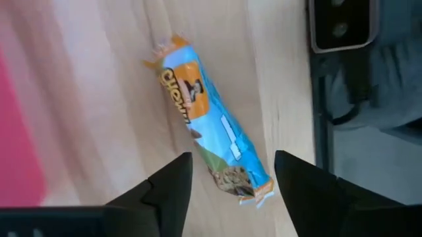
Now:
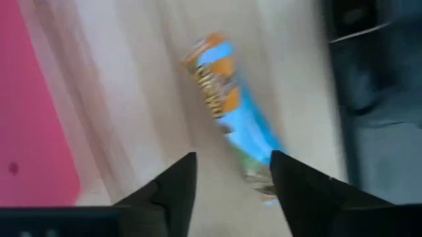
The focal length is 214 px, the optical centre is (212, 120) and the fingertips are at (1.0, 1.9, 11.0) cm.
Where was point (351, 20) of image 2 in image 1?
[339, 34]
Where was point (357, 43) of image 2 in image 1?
[340, 57]
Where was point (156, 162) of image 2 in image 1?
[131, 163]
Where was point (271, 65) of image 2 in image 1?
[255, 70]
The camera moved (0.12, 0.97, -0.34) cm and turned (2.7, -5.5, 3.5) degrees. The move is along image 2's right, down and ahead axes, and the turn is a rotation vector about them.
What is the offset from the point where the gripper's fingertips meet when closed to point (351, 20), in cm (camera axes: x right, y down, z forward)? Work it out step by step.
Same point in image 1: (339, 34)
Lens distortion: small
Without the rotation = (339, 34) rotated by (-2.7, 5.5, -3.5) degrees = (360, 32)
Disparity in y = 32 − 20 = 12 px
Pixels from centre = 32 − 120 = -88 px
Depth = (focal length × move down − pixels from centre × move ahead) ÷ disparity = (214 × 0.97 − (-88) × (-0.34)) ÷ 12 = (207.58 − 29.92) ÷ 12 = 177.66 ÷ 12 = 14.8 cm
Right of the camera = (x − centre x) × depth ÷ focal length = (351 − 212) × 14.8 ÷ 214 = 9.6 cm
Down from the camera = (y − centre y) × depth ÷ focal length = (20 − 120) × 14.8 ÷ 214 = -6.9 cm
Offset = (right, down, depth) − fingertips = (9.6, -6.9, 14.8) − (1.0, 1.9, 11.0) = (8.6, -8.8, 3.8) cm
Would the fingertips close on that exact spot? no
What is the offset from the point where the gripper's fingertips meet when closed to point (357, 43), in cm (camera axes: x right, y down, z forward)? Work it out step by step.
Same point in image 1: (340, 57)
Lens distortion: small
Without the rotation = (340, 57) rotated by (-2.7, 5.5, -3.5) degrees = (363, 55)
Disparity in y = 55 − 43 = 12 px
Pixels from centre = 55 − 120 = -65 px
Depth = (focal length × move down − pixels from centre × move ahead) ÷ disparity = (214 × 0.97 − (-65) × (-0.34)) ÷ 12 = (207.58 − 22.1) ÷ 12 = 185.48 ÷ 12 = 15.5 cm
Right of the camera ≈ 10.6 cm
Down from the camera ≈ -5.7 cm
Offset = (right, down, depth) − fingertips = (10.6, -5.7, 15.5) − (1.0, 1.9, 11.0) = (9.6, -7.6, 4.5) cm
Would the fingertips close on that exact spot? no
